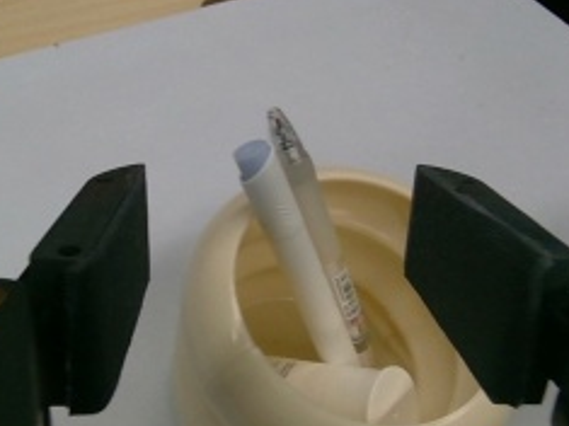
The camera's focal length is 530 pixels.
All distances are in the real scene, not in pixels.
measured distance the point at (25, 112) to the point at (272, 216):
20.3 cm.
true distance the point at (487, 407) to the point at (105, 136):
22.9 cm.
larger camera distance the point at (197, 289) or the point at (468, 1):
The point at (468, 1).
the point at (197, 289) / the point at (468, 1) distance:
39.7 cm.
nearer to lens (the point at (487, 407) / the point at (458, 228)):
The point at (458, 228).
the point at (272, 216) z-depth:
14.7 cm.
